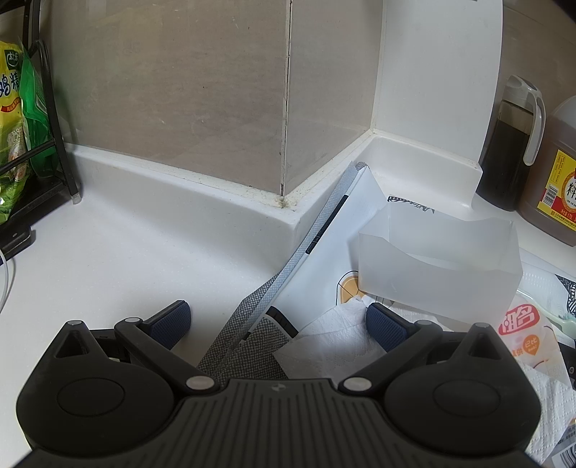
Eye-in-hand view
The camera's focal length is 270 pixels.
Q: Judging from the image, how far is the point at (504, 190) from the crumpled white paper towel at (335, 342)?
(a) 35.4cm
(b) 71.4cm
(c) 8.7cm
(d) 17.5cm
A: a
Q: The point at (98, 81) and the point at (91, 125): distance?
(a) 2.7cm
(b) 1.8cm
(c) 4.0cm
(d) 6.0cm
A: d
Q: Let me know the depth of the point at (221, 174).
(a) 28.9cm
(b) 50.0cm
(c) 86.5cm
(d) 16.7cm
A: d
Q: From where this photo was taken, how far away is the crumpled white paper towel at (335, 342)?
(a) 4.0cm
(b) 2.2cm
(c) 13.1cm
(d) 7.2cm
A: c
Q: Is the point at (91, 125) farther from the camera than the point at (352, 203), or is it the other way around?
(a) the point at (91, 125)
(b) the point at (352, 203)
A: a
